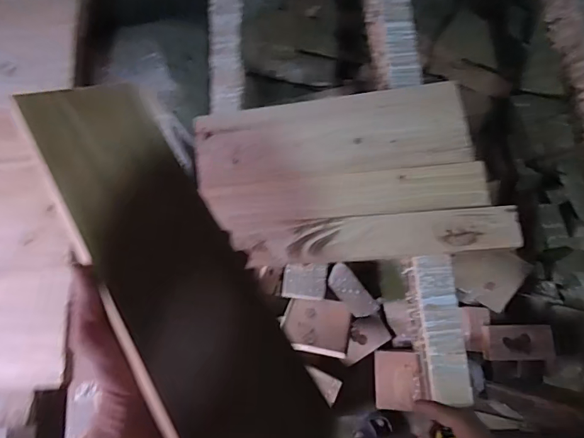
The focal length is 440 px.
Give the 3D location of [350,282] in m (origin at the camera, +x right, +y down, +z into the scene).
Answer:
(0.156, 0.171, 1.166)

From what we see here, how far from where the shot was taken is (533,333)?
1133 mm

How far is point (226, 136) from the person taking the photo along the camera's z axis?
0.685 m

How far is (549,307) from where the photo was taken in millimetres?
1229

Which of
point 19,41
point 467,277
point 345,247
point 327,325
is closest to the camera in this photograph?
point 345,247

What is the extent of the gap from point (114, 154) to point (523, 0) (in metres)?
1.325

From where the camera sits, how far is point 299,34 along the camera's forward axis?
1.239m

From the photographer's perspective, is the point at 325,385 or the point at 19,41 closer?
the point at 19,41

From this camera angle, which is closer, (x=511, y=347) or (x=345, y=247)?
(x=345, y=247)

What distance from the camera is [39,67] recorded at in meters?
0.751

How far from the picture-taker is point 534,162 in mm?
1248

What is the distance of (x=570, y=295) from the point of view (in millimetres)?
1298

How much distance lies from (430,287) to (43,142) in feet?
1.751

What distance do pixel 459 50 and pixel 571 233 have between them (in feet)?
1.908

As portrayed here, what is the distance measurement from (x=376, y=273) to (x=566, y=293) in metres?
0.596

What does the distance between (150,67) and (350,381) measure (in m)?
1.006

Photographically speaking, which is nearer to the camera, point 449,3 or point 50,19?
point 50,19

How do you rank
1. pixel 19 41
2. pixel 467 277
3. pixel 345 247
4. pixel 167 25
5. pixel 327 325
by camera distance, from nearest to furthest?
pixel 345 247 < pixel 19 41 < pixel 467 277 < pixel 327 325 < pixel 167 25

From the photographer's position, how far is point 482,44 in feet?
3.700

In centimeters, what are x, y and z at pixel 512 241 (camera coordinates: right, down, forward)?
(31.8, 3.3, 62.9)

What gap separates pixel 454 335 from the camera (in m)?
0.620

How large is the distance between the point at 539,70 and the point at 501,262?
0.545 m

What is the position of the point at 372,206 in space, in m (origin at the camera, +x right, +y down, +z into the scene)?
(0.119, -0.018, 0.646)
